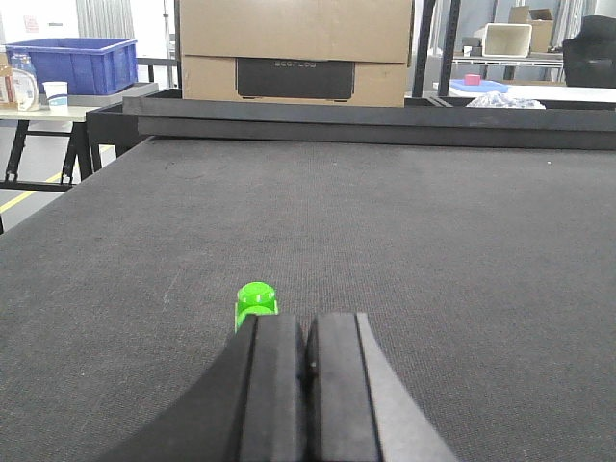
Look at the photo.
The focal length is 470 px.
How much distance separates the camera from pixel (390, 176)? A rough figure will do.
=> 78 centimeters or so.
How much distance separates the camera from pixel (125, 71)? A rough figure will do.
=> 161 centimeters or so.
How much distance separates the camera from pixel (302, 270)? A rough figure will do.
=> 48 centimeters or so.
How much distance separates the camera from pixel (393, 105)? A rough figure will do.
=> 98 centimeters or so.
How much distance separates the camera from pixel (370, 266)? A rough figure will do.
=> 49 centimeters or so.
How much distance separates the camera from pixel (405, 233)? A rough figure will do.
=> 57 centimeters or so.
